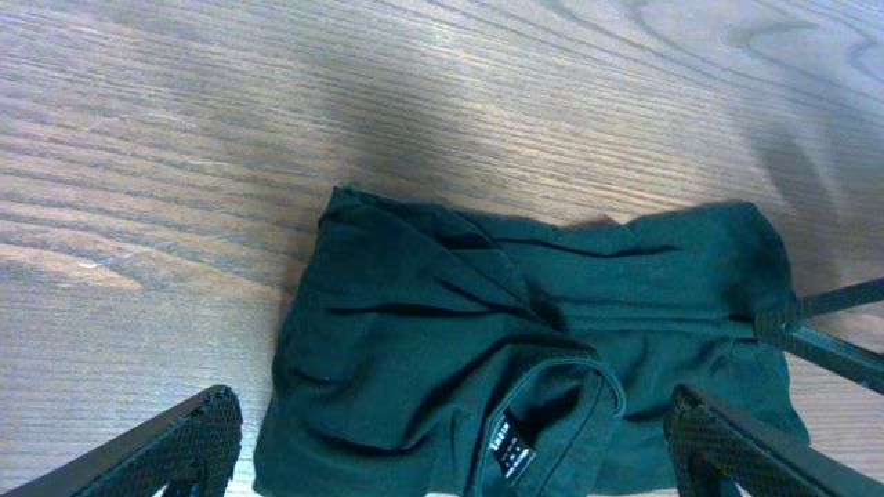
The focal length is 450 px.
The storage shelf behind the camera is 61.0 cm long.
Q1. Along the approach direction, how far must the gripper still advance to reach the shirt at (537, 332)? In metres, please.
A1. About 0.12 metres.

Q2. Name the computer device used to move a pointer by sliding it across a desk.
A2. A mouse

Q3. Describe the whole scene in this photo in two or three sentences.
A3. A dark green garment with a small black label in its neckline lies on a wooden surface. Dark gripper fingers reach in at the bottom left and bottom right corners. Another dark, two-pronged tool comes in from the right edge and touches the fabric.

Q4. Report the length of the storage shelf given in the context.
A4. The storage shelf is 61.0 cm long.

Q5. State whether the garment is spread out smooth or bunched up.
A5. The garment is bunched up with wrinkles and folds.

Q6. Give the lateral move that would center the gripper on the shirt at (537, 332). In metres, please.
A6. Right: 0.05 metres.

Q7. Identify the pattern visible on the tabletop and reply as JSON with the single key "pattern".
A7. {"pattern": "wood grain"}

